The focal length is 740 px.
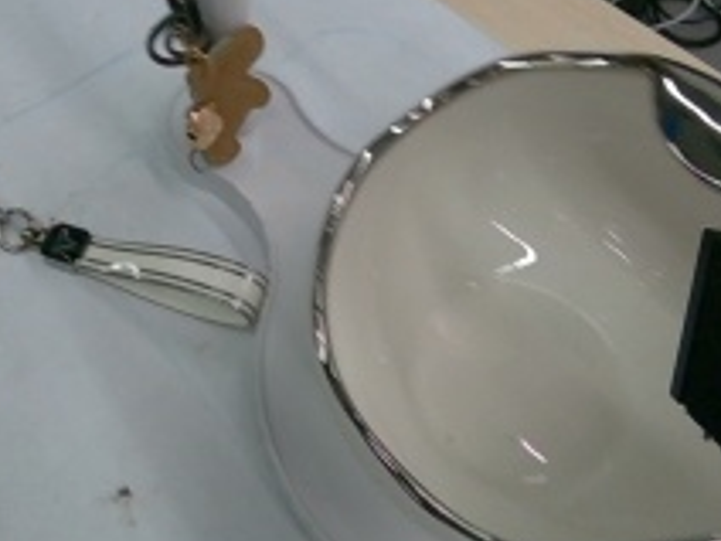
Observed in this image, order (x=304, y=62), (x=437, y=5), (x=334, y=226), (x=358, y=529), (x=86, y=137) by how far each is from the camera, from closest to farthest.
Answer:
(x=334, y=226)
(x=358, y=529)
(x=86, y=137)
(x=304, y=62)
(x=437, y=5)

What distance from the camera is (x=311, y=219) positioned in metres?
0.277

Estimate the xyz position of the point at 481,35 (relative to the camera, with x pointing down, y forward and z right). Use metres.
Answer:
(-0.111, 0.354, 0.055)

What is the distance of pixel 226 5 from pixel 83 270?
0.368 ft

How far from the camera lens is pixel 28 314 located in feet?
0.862

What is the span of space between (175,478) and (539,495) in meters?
0.113

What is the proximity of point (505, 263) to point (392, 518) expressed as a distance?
0.089m

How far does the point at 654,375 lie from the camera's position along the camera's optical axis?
0.781 ft

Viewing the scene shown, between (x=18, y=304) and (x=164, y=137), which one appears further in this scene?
(x=164, y=137)

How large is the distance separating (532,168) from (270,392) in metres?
0.108

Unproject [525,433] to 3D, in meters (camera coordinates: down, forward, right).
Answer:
(0.051, 0.246, 0.050)

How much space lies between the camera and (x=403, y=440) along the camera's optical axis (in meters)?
0.218

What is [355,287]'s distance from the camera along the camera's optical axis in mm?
214

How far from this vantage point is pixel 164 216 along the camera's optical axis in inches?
11.37

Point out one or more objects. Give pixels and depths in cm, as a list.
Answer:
- small gingerbread charm [226,79]: 25.2 cm
- white bowl [562,335]: 26.0 cm

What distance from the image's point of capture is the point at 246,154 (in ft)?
0.951

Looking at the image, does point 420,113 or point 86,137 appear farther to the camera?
point 86,137

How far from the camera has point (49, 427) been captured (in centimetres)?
24.3
